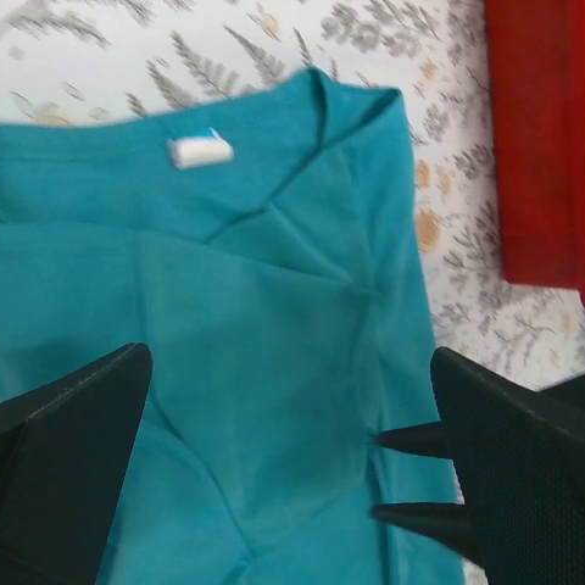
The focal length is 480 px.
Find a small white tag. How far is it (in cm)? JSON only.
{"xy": [201, 149], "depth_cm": 21.3}
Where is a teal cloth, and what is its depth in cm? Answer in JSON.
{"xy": [265, 273], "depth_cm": 23.6}
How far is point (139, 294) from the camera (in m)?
0.195
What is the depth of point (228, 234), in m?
0.224
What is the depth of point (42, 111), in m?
0.182
